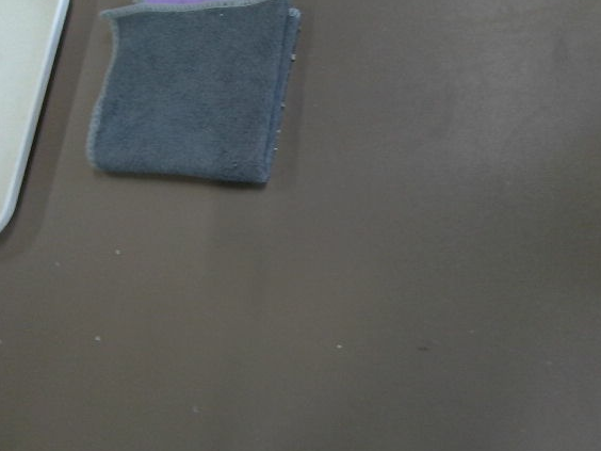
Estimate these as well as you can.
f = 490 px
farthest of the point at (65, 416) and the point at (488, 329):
the point at (65, 416)
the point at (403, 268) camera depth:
0.28 meters
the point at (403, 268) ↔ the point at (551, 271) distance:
0.08 meters
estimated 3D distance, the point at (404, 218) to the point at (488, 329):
0.08 meters
